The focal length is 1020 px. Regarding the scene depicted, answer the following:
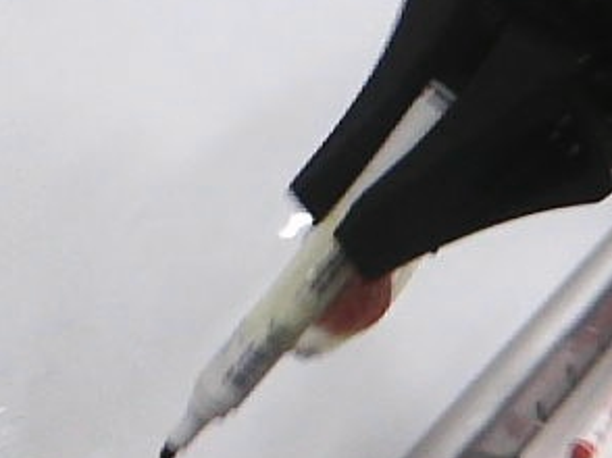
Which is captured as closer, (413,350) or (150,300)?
(150,300)

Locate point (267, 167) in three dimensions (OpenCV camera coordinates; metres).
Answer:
(-0.018, -0.028, 0.476)

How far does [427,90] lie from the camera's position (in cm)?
26.5

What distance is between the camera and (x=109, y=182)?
0.434m

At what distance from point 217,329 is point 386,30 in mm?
196

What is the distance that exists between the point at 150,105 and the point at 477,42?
0.729 feet

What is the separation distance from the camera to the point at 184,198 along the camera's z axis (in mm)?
449

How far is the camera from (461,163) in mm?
245

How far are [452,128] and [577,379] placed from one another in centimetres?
47.1

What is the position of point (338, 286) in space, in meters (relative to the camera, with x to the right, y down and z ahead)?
(0.008, 0.015, 0.260)

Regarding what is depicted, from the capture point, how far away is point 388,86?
0.263 metres

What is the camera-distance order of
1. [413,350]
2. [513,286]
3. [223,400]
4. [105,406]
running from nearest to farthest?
1. [223,400]
2. [105,406]
3. [413,350]
4. [513,286]

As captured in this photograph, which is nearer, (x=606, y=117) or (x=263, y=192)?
(x=606, y=117)

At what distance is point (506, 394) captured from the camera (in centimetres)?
49.4

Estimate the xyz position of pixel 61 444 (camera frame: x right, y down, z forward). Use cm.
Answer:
(-9.3, 8.2, 38.9)

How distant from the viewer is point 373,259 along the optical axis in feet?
0.840

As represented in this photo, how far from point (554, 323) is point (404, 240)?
294mm

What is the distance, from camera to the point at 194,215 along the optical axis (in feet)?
1.473

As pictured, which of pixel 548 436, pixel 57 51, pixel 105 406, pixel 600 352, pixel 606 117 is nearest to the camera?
pixel 606 117

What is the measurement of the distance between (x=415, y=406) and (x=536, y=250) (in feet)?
0.402

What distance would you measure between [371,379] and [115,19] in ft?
0.646

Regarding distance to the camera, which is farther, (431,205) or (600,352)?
(600,352)

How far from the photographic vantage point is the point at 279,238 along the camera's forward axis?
466mm
